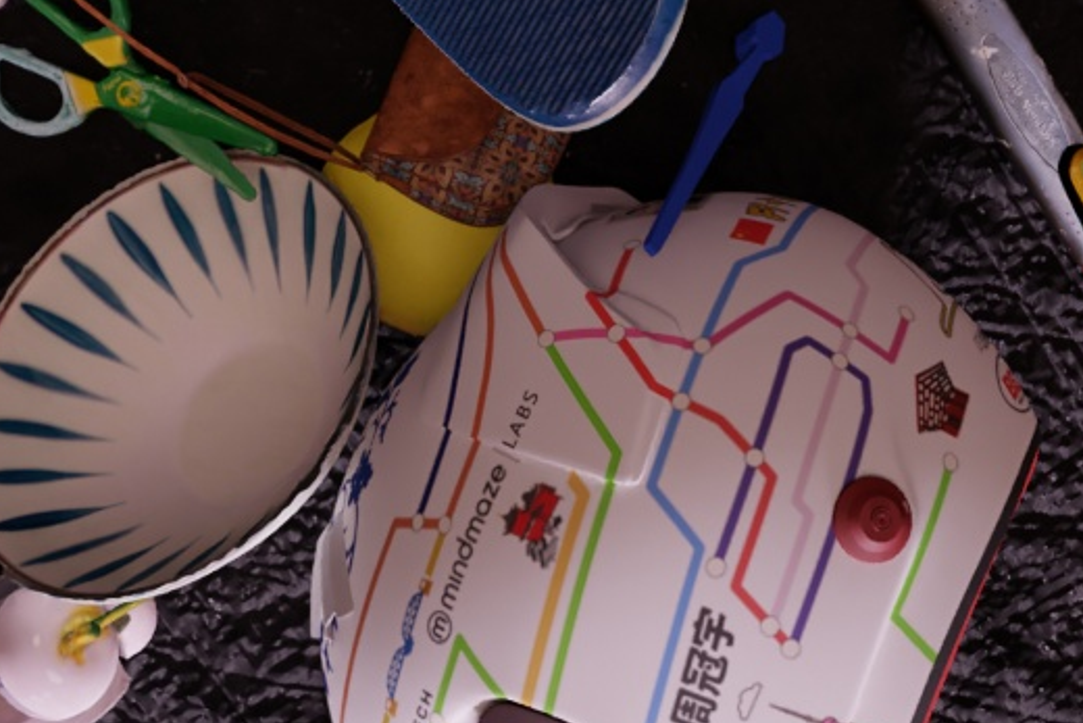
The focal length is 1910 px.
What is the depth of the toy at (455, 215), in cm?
74.2
